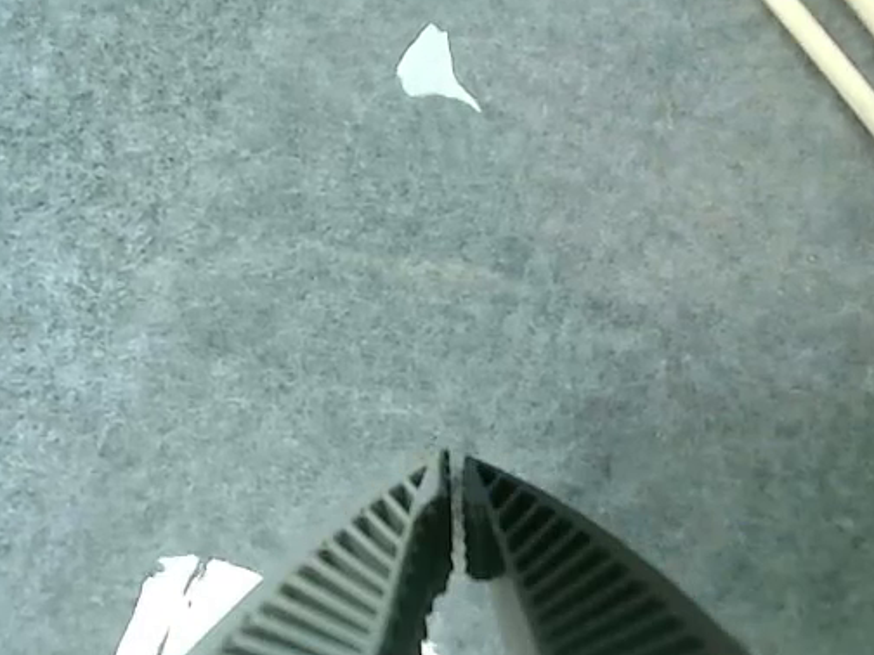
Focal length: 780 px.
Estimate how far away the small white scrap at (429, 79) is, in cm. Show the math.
True size ≈ 1.3 cm
Edges: (405, 90), (453, 69)
Apparent size = sqrt((453 - 405)^2 + (90 - 69)^2) = 52 px
Depth = focal length * true size / apparent size = 780 * 1.3 / 52 = 19.5 cm
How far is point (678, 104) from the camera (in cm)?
19.3
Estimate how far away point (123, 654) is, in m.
0.178
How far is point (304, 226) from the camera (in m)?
0.194
